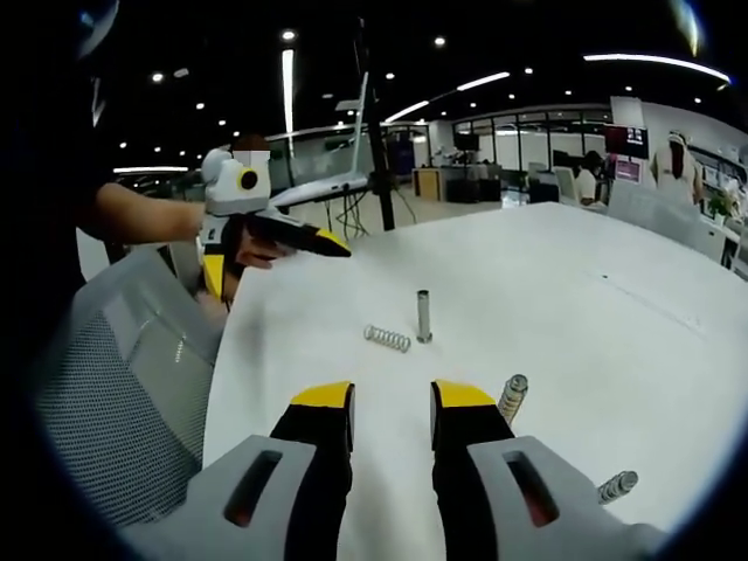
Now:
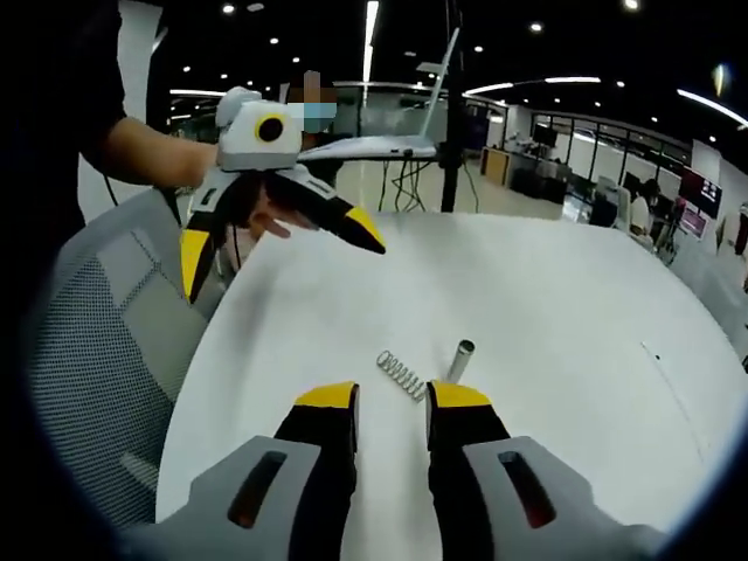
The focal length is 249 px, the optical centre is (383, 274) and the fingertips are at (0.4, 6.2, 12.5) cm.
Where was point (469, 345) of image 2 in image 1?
[425, 292]
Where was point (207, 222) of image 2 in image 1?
[218, 250]
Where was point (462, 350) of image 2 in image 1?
[421, 296]
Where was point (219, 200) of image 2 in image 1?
[221, 235]
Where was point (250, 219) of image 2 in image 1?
[237, 258]
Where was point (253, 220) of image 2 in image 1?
[239, 259]
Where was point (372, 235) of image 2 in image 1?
[339, 245]
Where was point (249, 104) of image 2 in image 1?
[229, 162]
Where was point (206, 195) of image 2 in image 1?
[209, 234]
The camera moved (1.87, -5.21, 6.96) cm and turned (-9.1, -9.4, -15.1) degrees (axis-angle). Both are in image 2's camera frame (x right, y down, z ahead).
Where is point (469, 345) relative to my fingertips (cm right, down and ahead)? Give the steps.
In image 1: (425, 292)
Lens distortion: small
Without the rotation = (425, 292) rotated by (9.1, 9.4, 15.1) degrees = (467, 269)
Shift in y = 269 − 345 = -76 px
Pixels from centre = 269 − 274 = -5 px
Depth = (focal length × move down − pixels from centre × move ahead) / shift = (249 × (-5.21) − (-5) × 6.96) / (-76) = (-1297.29 − (-34.8)) / (-76) = -1262.49 / (-76) = 16.6 cm
Right of the camera ≈ 6.2 cm
Down from the camera ≈ 5.1 cm
Offset = (right, down, depth) − fingertips = (6.2, 5.1, 16.6) − (0.4, 6.2, 12.5) = (5.8, -1.1, 4.1) cm
Between the fingers? no
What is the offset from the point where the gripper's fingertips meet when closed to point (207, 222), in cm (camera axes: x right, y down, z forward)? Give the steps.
In image 1: (218, 250)
Lens distortion: too large to triangulate
Depth by eye ≈ 13.8 cm
Right of the camera ≈ -12.2 cm
Down from the camera ≈ -3.6 cm
Offset = (right, down, depth) − fingertips = (-12.2, -3.6, 13.8) − (0.4, 6.2, 12.5) = (-12.6, -9.8, 1.3) cm
Between the fingers? no
